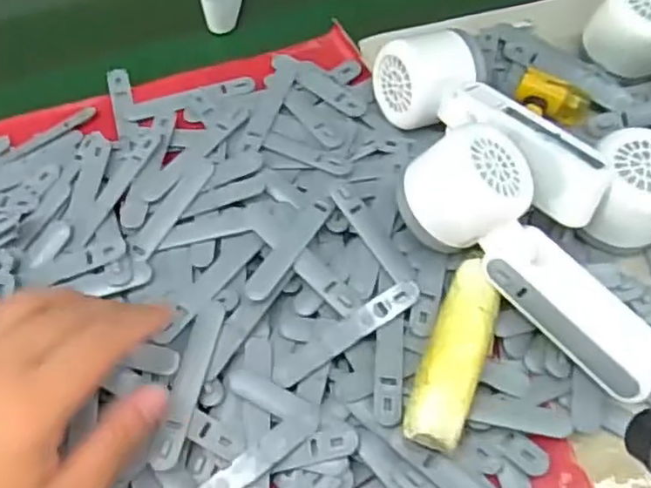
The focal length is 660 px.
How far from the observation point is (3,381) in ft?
0.896

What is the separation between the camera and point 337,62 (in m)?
0.485

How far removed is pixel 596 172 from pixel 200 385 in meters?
0.241

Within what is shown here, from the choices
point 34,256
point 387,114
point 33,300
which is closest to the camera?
point 33,300

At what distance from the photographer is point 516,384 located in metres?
0.364

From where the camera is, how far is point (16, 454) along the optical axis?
0.264 metres

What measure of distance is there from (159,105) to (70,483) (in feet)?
0.893

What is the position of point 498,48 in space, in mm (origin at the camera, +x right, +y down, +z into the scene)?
(125, -142, 482)

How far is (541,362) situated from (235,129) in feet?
0.790

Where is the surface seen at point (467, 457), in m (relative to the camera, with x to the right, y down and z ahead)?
(0.074, 0.112, 0.347)

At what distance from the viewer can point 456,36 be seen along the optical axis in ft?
1.391

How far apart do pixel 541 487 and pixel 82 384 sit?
0.771 ft

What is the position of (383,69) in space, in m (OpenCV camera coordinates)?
(0.038, -0.115, 0.435)

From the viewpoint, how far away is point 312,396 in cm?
36.3

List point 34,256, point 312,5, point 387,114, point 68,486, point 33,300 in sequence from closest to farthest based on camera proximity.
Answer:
point 68,486 < point 33,300 < point 34,256 < point 387,114 < point 312,5

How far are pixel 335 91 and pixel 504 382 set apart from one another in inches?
8.90

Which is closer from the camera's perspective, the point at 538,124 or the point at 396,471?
the point at 396,471

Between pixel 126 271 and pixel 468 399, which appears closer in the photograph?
pixel 468 399

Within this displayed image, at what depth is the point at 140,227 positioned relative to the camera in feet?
1.335

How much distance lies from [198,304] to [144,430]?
8.8 cm

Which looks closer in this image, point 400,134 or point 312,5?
point 400,134

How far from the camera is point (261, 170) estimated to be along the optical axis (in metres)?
0.426

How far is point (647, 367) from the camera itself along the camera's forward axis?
344 mm
